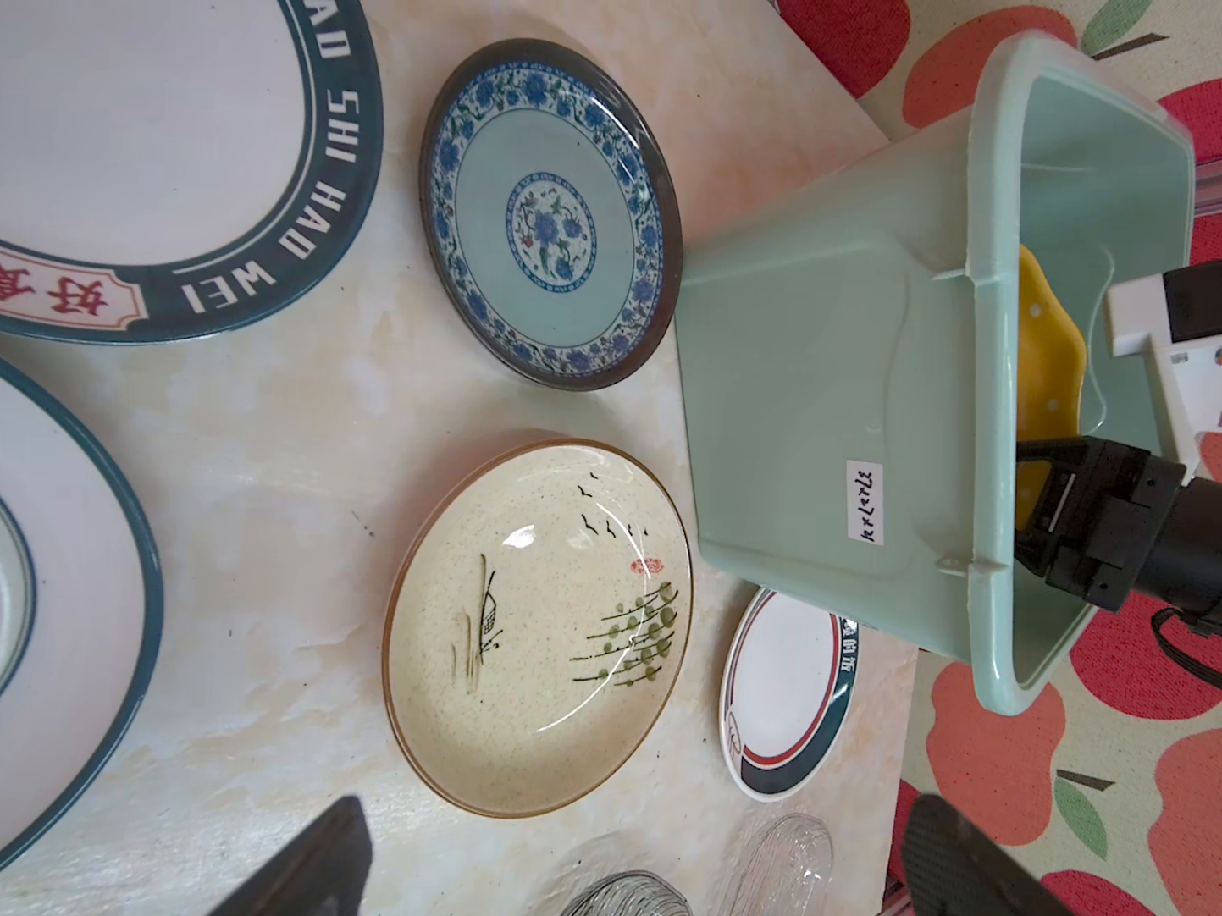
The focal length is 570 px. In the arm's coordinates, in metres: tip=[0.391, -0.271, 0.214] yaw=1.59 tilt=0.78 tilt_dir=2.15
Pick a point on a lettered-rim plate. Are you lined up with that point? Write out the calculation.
Lettered-rim plate: pixel (45, 284)
Where the gripper would land if lowered straight down: (334, 591)
Error right in the image: about -0.080 m
Error up in the image: about 0.106 m
Image right, in the arm's axes = (cos(yaw), sin(yaw)) = (cos(1.59), sin(1.59)) = (-0.019, 1.000)
Image up, in the arm's axes = (-sin(yaw), cos(yaw)) = (-1.000, -0.019)
Move = error right * image right + error up * image up = -0.080 * (-0.019, 1.000) + 0.106 * (-1.000, -0.019) = (-0.104, -0.082) m
Goal = tip + move = (0.391, -0.271) + (-0.104, -0.082) = (0.287, -0.353) m
Distance to move = sqrt((-0.104)^2 + (-0.082)^2) = 0.132 m
Lined up (within 0.02 m)? 0.132 >= 0.02, so no
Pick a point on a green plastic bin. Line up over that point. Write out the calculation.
Green plastic bin: pixel (847, 315)
Where the gripper would land if lowered straight down: (334, 591)
Error right in the image: about 0.166 m
Error up in the image: about 0.110 m
Image right, in the arm's axes = (cos(yaw), sin(yaw)) = (cos(1.59), sin(1.59)) = (-0.019, 1.000)
Image up, in the arm's axes = (-sin(yaw), cos(yaw)) = (-1.000, -0.019)
Move = error right * image right + error up * image up = 0.166 * (-0.019, 1.000) + 0.110 * (-1.000, -0.019) = (-0.113, 0.164) m
Goal = tip + move = (0.391, -0.271) + (-0.113, 0.164) = (0.278, -0.107) m
Distance to move = sqrt((-0.113)^2 + 0.164^2) = 0.199 m
Lined up before moving (within 0.02 m)? 0.199 >= 0.02, so no
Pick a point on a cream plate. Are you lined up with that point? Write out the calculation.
Cream plate: pixel (542, 598)
Where the gripper would land if lowered straight down: (334, 591)
Error right in the image: about 0.100 m
Error up in the image: about -0.018 m
Image right, in the arm's axes = (cos(yaw), sin(yaw)) = (cos(1.59), sin(1.59)) = (-0.019, 1.000)
Image up, in the arm's axes = (-sin(yaw), cos(yaw)) = (-1.000, -0.019)
Move = error right * image right + error up * image up = 0.100 * (-0.019, 1.000) + (-0.018) * (-1.000, -0.019) = (0.016, 0.100) m
Goal = tip + move = (0.391, -0.271) + (0.016, 0.100) = (0.407, -0.171) m
Distance to move = sqrt(0.016^2 + 0.100^2) = 0.101 m
Lined up (within 0.02 m)? 0.101 >= 0.02, so no
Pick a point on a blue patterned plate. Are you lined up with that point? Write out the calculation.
Blue patterned plate: pixel (547, 192)
Where the gripper would land if lowered straight down: (334, 591)
Error right in the image: about 0.102 m
Error up in the image: about 0.180 m
Image right, in the arm's axes = (cos(yaw), sin(yaw)) = (cos(1.59), sin(1.59)) = (-0.019, 1.000)
Image up, in the arm's axes = (-sin(yaw), cos(yaw)) = (-1.000, -0.019)
Move = error right * image right + error up * image up = 0.102 * (-0.019, 1.000) + 0.180 * (-1.000, -0.019) = (-0.182, 0.099) m
Goal = tip + move = (0.391, -0.271) + (-0.182, 0.099) = (0.209, -0.172) m
Distance to move = sqrt((-0.182)^2 + 0.099^2) = 0.207 m
Lined up (within 0.02 m)? 0.207 >= 0.02, so no
